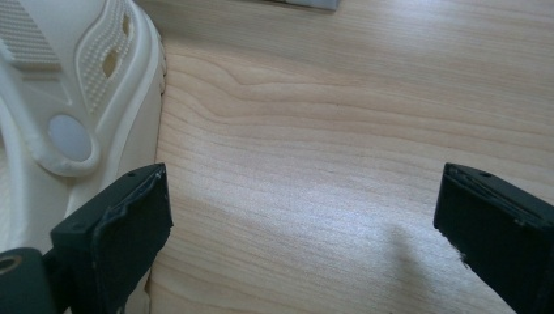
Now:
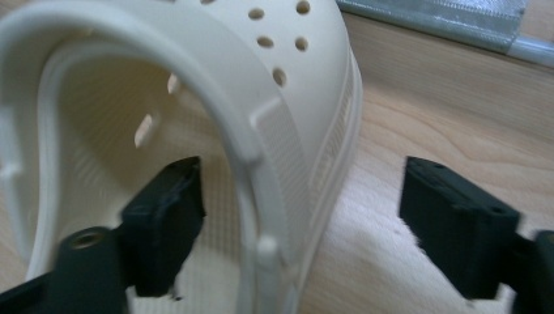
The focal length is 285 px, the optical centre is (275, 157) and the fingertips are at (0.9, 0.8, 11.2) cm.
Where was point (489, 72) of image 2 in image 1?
[273, 18]
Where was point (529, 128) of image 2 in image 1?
[294, 54]
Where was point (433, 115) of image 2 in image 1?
[219, 56]
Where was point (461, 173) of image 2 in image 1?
[232, 96]
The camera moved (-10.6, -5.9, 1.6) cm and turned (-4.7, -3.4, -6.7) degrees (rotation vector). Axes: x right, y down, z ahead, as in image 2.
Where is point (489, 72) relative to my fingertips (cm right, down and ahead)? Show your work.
In image 1: (273, 18)
Lens distortion: small
Without the rotation = (273, 18) rotated by (4.7, 3.4, 6.7) degrees = (309, -11)
Disparity in x = 309 − 489 = -180 px
Pixels from centre = 309 − 275 = 34 px
Depth = (focal length × move right − pixels from centre × move ahead) / disparity = (285 × (-10.6) − 34 × 1.6) / (-180) = (-3021 − 54.4) / (-180) = -3075.4 / (-180) = 17.1 cm
Right of the camera ≈ 13.0 cm
Down from the camera ≈ -5.2 cm
From the fingertips = (right, down, depth) − fingertips = (13.0, -5.2, 17.1) − (0.9, 0.8, 11.2) = (12.1, -6.0, 5.9) cm
Is that point where the fingertips would close? no
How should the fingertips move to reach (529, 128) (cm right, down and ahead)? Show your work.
In image 1: (294, 54)
Lens distortion: small
Without the rotation = (294, 54) rotated by (4.7, 3.4, 6.7) degrees = (326, 30)
Disparity in x = 326 − 529 = -203 px
Pixels from centre = 326 − 275 = 51 px
Depth = (focal length × move right − pixels from centre × move ahead) / disparity = (285 × (-10.6) − 51 × 1.6) / (-203) = (-3021 − 81.6) / (-203) = -3102.6 / (-203) = 15.3 cm
Right of the camera ≈ 13.8 cm
Down from the camera ≈ -1.6 cm
From the fingertips = (right, down, depth) − fingertips = (13.8, -1.6, 15.3) − (0.9, 0.8, 11.2) = (12.9, -2.4, 4.1) cm
Is that point where the fingertips would close? no
